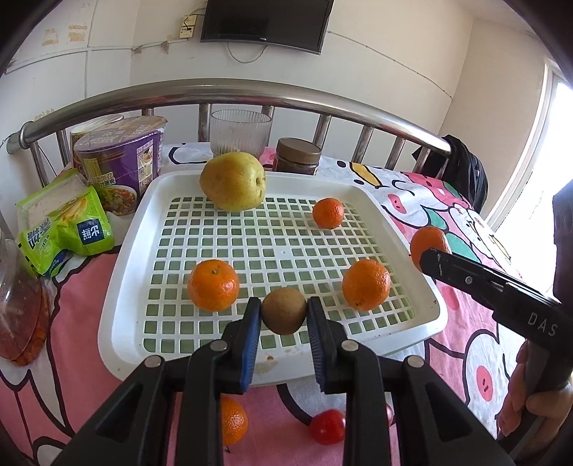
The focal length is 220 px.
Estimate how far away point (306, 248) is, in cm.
24.1
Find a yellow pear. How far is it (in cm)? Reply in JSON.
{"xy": [233, 180], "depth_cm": 21.4}
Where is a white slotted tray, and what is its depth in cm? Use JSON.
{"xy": [275, 245], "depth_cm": 23.5}
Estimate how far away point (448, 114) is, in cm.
138.5
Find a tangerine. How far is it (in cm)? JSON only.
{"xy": [213, 282], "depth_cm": 15.1}
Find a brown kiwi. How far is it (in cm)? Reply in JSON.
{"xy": [283, 309], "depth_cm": 10.8}
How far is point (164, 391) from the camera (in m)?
0.06
